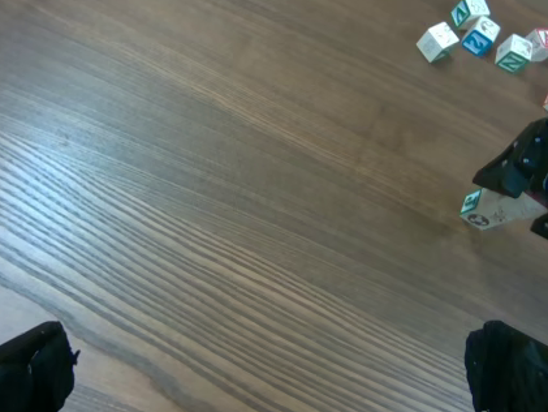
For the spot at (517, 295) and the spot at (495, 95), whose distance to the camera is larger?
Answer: The spot at (495, 95)
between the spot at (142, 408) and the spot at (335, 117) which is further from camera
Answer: The spot at (335, 117)
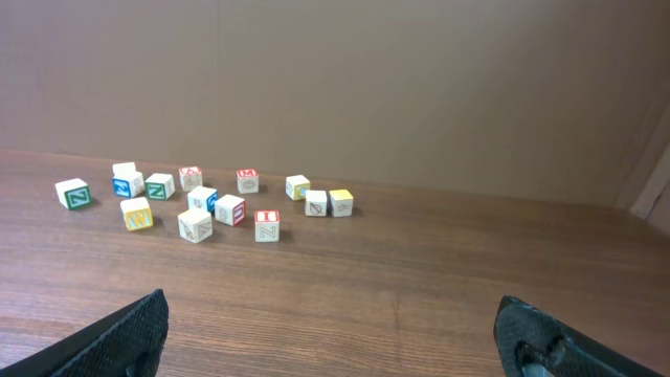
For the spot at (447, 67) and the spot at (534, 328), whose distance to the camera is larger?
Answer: The spot at (447, 67)
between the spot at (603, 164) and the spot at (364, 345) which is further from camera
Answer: The spot at (603, 164)
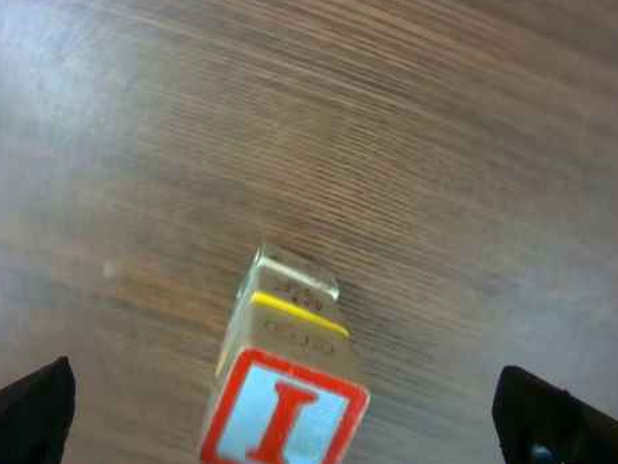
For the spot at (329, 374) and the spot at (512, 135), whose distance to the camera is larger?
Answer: The spot at (512, 135)
